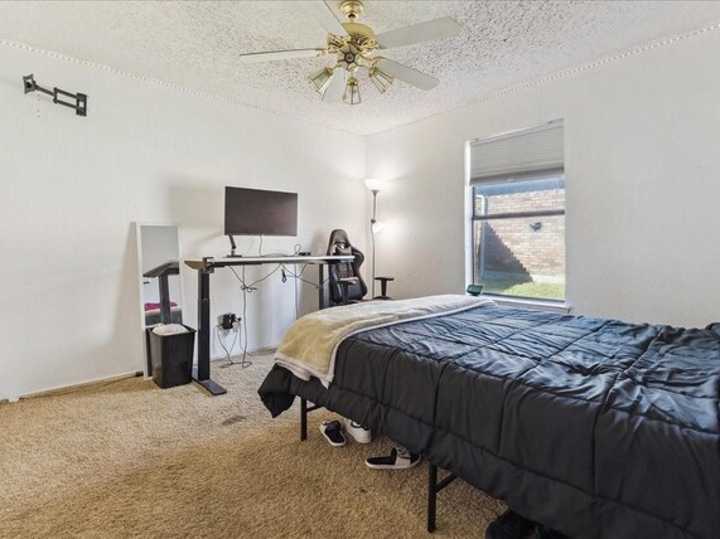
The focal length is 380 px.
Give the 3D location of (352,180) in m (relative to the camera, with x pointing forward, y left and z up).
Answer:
(4.88, 0.10, 1.14)

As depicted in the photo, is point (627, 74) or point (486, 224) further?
point (486, 224)

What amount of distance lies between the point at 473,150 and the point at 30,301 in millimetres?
4069

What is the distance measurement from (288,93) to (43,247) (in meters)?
2.38

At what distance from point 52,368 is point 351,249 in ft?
9.44

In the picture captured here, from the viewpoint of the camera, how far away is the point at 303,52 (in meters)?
2.14

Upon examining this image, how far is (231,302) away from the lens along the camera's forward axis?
3829 mm

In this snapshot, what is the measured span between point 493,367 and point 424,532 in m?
0.71

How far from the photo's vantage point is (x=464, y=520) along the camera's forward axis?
5.07ft

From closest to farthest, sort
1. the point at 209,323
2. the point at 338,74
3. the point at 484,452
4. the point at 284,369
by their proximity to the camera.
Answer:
1. the point at 484,452
2. the point at 284,369
3. the point at 338,74
4. the point at 209,323

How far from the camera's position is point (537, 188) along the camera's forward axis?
3555mm

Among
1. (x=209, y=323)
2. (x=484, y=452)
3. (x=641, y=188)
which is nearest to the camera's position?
(x=484, y=452)

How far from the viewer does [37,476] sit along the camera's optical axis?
185 cm

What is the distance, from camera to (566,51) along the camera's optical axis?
2.83 meters

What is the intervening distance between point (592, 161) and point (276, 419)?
312cm

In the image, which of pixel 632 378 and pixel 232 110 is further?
pixel 232 110

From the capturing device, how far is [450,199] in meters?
4.12

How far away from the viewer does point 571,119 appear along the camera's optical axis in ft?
10.5

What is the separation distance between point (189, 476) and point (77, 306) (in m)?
1.96

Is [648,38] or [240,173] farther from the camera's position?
[240,173]

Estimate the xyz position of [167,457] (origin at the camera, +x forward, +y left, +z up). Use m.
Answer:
(2.01, 1.02, -1.00)

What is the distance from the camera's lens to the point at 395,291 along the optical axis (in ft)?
15.7

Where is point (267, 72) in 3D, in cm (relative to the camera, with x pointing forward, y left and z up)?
(313, 76, 162)
